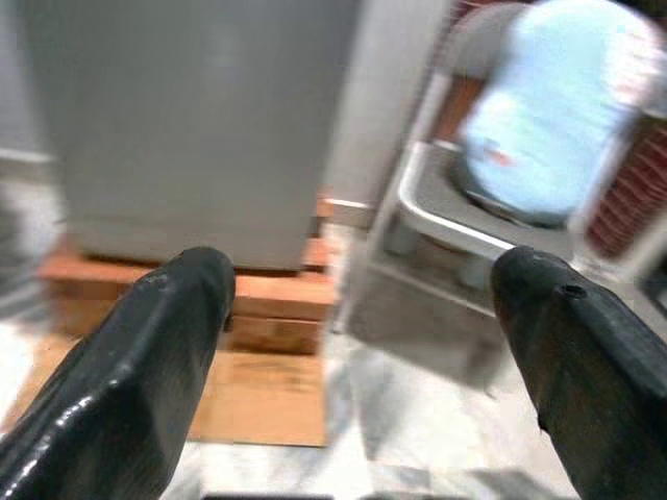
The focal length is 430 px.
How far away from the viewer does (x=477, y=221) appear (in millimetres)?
850

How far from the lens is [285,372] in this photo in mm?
952

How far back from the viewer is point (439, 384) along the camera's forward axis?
3.380 feet

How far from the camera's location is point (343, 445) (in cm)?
87.2

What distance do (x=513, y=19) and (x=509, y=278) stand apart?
102.5cm

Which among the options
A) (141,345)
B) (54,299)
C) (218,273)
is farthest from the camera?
(54,299)

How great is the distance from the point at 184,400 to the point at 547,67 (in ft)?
3.301

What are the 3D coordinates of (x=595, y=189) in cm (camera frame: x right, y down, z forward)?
(55.9, -13.1, 90.5)

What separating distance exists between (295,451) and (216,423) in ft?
0.556

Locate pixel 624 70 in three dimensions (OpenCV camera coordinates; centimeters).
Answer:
(58.9, -36.9, 85.7)

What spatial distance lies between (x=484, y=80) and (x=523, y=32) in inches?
4.73

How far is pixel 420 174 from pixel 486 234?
0.689ft

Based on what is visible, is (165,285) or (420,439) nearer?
(165,285)

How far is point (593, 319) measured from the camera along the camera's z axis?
0.068 metres

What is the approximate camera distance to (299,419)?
88.5 centimetres

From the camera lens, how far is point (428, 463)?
2.905 ft

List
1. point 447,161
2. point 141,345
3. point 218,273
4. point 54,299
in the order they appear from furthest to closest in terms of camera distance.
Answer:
point 447,161, point 54,299, point 218,273, point 141,345

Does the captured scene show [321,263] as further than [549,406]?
Yes

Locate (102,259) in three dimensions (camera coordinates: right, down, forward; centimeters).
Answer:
(-49.1, 2.2, 87.0)

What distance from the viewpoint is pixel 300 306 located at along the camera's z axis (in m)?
0.884

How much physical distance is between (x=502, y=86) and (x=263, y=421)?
86.7cm

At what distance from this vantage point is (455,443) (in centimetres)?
92.9
